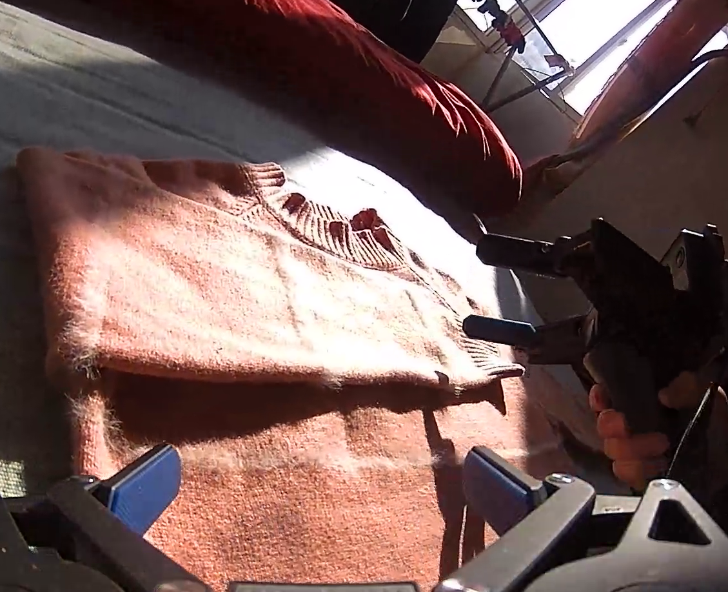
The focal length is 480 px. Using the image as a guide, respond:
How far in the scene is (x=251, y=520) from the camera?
6.52 inches

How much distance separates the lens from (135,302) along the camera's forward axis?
182 mm

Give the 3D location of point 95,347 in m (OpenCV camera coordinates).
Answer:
(-0.093, 0.017, 0.148)

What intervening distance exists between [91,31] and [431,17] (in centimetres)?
185.8

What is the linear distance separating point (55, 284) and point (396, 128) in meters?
0.715

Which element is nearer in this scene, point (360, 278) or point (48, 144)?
point (48, 144)

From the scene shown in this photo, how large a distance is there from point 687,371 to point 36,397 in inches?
13.49

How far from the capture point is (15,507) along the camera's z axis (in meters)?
0.073

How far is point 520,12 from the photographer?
7.435ft

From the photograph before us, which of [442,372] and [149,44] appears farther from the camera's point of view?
[149,44]

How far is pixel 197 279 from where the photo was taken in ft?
0.757

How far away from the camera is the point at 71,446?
13.3 centimetres

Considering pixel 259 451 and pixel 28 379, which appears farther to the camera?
pixel 259 451

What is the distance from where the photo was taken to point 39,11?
0.336m

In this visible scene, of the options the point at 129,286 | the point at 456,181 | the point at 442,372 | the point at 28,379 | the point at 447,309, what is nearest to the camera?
the point at 28,379

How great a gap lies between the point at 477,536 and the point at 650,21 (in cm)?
283.9

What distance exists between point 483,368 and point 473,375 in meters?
0.030

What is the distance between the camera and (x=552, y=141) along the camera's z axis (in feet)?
7.076

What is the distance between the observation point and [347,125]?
29.02 inches

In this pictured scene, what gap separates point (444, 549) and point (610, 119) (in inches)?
84.38

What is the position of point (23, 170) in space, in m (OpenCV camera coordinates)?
(-0.172, -0.069, 0.196)

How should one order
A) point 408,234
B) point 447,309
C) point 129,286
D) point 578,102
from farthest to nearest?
point 578,102 > point 408,234 > point 447,309 > point 129,286

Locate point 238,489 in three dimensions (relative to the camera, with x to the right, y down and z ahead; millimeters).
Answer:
(-48, 75, 172)
